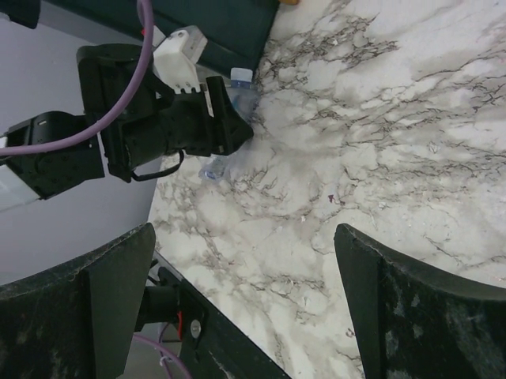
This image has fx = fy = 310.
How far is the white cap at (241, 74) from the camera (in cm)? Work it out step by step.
Real size ≈ 3.2 cm
Edges: (231, 73), (252, 76)
Apparent size = √((252 − 231)² + (76 − 73)²) = 21 px
Distance from the camera = focal length × real size / apparent size = 310 × 3.2 / 21 = 47.2 cm
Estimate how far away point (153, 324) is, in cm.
62.9
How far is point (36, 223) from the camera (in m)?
0.66
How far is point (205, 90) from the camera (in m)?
0.38
